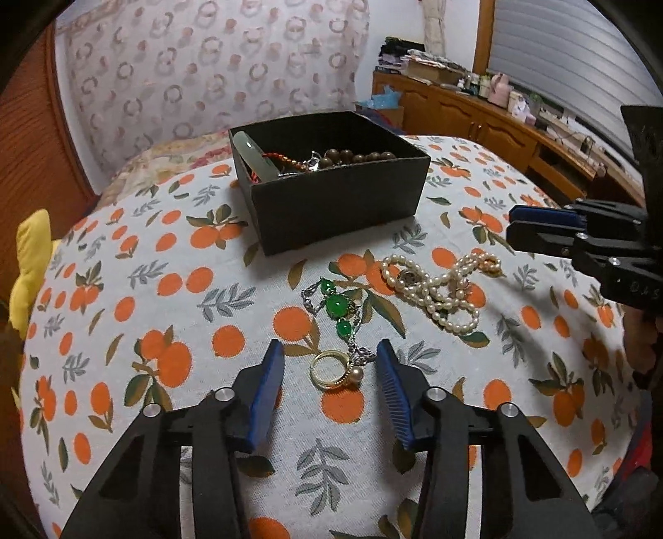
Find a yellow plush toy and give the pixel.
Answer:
[31, 265]

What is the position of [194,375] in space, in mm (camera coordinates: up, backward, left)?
(-50, -117, 73)

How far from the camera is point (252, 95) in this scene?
1.475 m

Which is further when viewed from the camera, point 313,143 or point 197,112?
point 197,112

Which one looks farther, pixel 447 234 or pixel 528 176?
pixel 528 176

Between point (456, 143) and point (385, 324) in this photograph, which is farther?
point (456, 143)

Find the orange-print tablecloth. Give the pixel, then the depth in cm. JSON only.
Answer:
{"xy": [124, 290], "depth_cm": 14.7}

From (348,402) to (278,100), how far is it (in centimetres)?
212.0

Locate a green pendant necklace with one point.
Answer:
[336,307]

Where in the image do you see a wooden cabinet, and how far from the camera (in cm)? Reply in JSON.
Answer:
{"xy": [482, 120], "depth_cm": 102.5}

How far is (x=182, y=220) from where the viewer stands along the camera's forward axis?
0.196 m

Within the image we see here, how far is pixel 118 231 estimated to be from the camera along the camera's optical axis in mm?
191

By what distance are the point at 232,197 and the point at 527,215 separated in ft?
0.794

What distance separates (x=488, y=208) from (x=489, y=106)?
142.0cm

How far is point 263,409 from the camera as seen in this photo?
0.260 feet

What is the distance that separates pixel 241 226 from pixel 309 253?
0.205 ft

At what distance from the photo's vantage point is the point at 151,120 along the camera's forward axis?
1.231 metres

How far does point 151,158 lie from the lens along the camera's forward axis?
0.864 m

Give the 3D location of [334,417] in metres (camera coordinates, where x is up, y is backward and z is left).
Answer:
(-0.064, -0.109, -0.002)

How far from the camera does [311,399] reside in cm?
11.4

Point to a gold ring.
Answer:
(334,373)

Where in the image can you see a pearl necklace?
(439, 290)

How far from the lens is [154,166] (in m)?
0.828
